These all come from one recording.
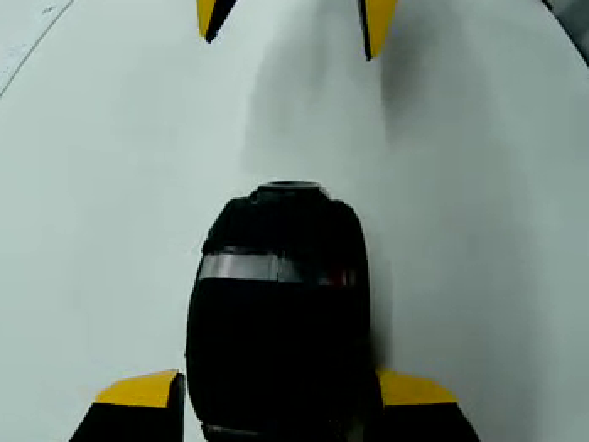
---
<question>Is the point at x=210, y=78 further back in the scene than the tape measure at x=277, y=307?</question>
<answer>Yes.</answer>
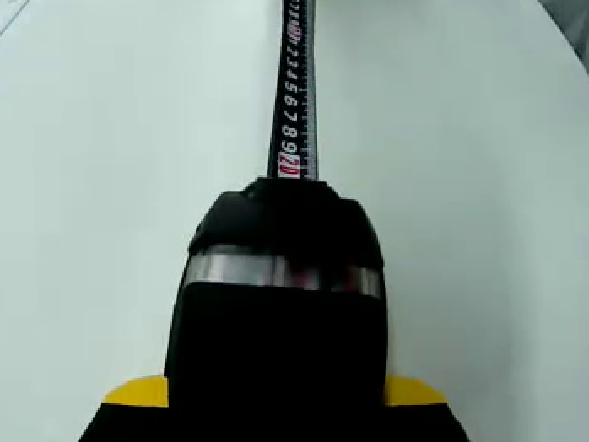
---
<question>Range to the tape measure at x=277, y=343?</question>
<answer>Close to 0.074 m.</answer>
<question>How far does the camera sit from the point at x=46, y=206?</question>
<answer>Depth: 0.163 m.</answer>
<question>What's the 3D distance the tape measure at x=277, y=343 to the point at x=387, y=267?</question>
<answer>Around 0.091 m, point to point.</answer>
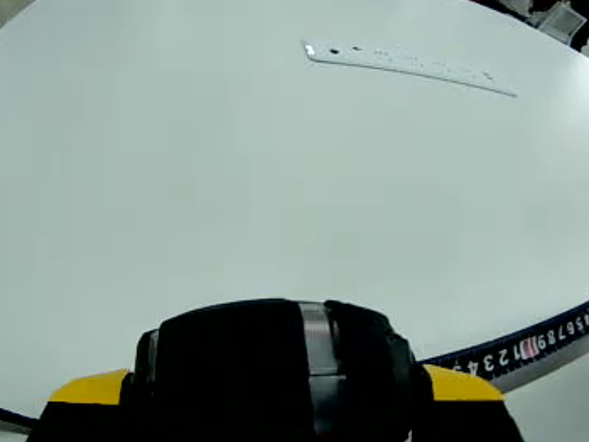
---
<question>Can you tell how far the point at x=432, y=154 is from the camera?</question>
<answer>0.279 m.</answer>
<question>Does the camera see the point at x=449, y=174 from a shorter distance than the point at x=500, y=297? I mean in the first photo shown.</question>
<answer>No.</answer>
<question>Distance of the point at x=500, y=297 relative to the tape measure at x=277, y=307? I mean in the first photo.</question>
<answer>The distance is about 0.135 m.</answer>
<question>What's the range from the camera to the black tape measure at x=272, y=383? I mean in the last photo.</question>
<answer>Roughly 0.078 m.</answer>
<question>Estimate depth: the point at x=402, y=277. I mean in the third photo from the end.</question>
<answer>The depth is 0.164 m.</answer>
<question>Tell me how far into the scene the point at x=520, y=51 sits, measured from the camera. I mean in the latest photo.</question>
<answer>The point at x=520, y=51 sits about 0.632 m away.</answer>
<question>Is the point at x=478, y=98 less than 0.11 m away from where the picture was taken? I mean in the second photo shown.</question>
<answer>No.</answer>
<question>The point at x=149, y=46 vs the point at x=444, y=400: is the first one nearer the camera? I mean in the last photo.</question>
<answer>No.</answer>
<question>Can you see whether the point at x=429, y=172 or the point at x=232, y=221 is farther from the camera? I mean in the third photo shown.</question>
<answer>The point at x=429, y=172 lies farther out.</answer>
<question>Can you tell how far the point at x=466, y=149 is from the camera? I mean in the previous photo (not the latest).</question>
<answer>0.183 m.</answer>
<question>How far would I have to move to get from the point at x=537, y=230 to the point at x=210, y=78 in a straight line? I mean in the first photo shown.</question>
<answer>Straight line: 0.230 m.</answer>
